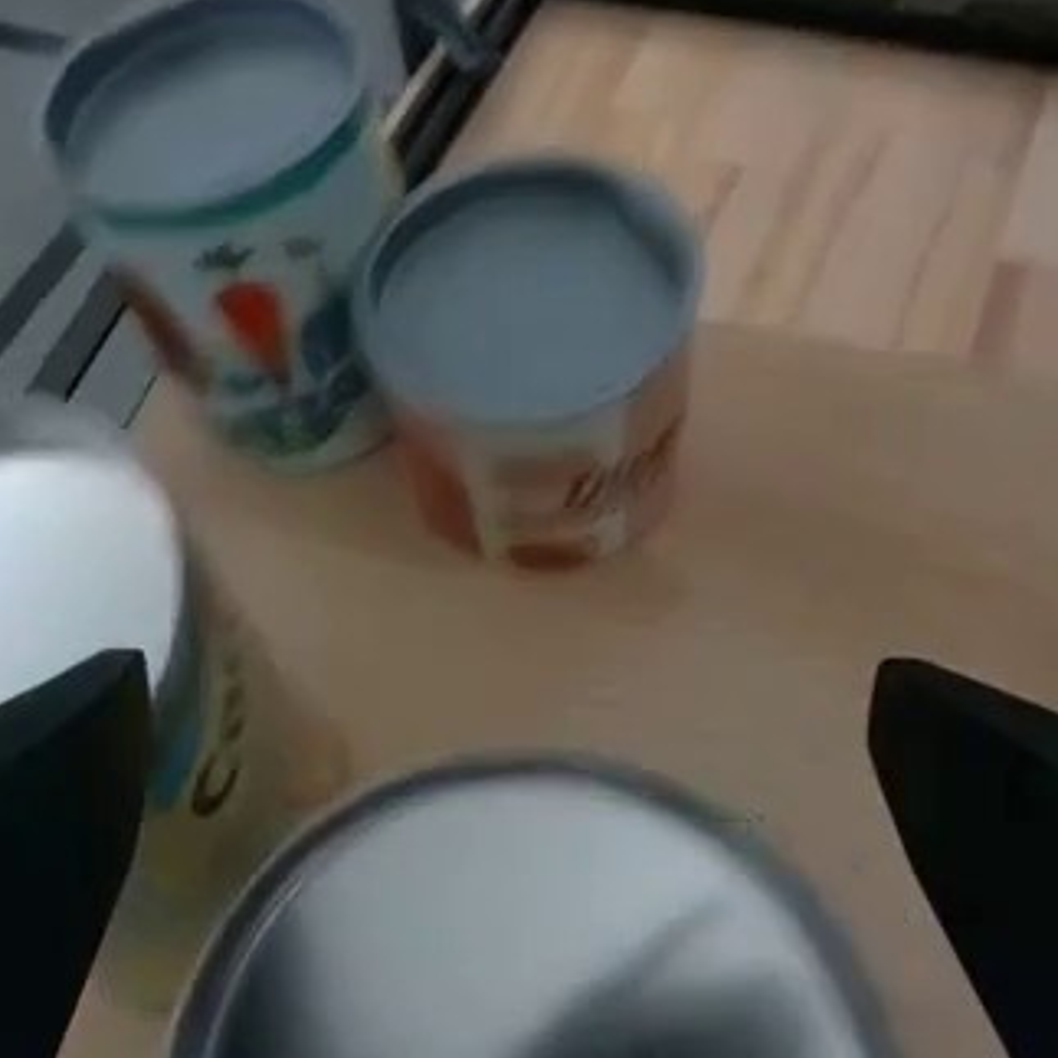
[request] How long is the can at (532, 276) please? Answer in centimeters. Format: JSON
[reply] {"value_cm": 8.2}
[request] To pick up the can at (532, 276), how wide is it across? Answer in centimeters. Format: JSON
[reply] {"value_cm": 5.6}
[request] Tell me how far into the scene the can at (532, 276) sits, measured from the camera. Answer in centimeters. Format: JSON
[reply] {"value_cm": 20.6}
